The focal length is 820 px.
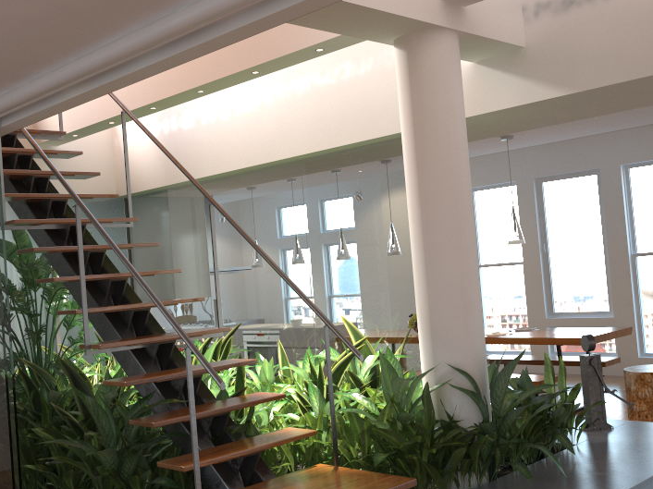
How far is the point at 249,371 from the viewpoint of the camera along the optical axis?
5.43m

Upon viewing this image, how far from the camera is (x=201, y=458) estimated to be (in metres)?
3.48

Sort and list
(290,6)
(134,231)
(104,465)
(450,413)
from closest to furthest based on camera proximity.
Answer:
1. (290,6)
2. (104,465)
3. (450,413)
4. (134,231)

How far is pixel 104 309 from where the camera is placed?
403 cm

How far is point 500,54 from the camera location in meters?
4.62

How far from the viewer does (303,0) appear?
8.20ft

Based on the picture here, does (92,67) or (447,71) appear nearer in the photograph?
(92,67)

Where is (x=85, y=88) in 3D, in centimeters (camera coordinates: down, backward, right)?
(-65, -343, -101)

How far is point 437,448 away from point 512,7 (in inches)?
93.6

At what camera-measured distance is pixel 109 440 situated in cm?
374

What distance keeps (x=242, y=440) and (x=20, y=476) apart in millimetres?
1119

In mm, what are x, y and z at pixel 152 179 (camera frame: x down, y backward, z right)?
(-561, -7096, -1511)

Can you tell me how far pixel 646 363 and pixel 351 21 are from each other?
6.59 meters

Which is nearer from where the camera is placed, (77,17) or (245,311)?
(77,17)

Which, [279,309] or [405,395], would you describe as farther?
[279,309]

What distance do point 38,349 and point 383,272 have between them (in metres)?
2.39

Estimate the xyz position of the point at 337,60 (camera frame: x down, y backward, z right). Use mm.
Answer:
(-1237, -5510, 71)

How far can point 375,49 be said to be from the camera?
527 cm

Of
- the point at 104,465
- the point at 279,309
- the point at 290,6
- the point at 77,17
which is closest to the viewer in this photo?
the point at 290,6

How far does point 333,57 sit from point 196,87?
0.94 m

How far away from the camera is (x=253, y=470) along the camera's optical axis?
12.2ft

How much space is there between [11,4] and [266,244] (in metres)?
3.87

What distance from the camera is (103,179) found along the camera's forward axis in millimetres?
7425
